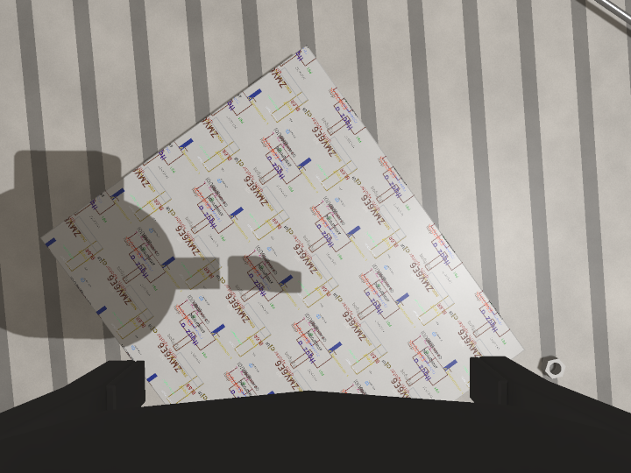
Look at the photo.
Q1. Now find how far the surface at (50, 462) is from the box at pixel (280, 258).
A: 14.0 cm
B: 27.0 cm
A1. B: 27.0 cm

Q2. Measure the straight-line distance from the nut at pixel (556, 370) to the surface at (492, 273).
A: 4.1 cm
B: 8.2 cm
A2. B: 8.2 cm

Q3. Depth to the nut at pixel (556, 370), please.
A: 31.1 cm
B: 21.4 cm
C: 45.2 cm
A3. A: 31.1 cm

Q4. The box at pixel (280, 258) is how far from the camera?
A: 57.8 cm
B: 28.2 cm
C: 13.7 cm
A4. B: 28.2 cm

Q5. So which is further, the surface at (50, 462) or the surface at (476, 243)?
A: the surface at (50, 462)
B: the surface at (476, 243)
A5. B: the surface at (476, 243)

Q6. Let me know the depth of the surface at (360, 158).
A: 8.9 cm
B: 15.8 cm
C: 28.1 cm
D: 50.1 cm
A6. C: 28.1 cm

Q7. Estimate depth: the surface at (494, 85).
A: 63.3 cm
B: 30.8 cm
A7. B: 30.8 cm

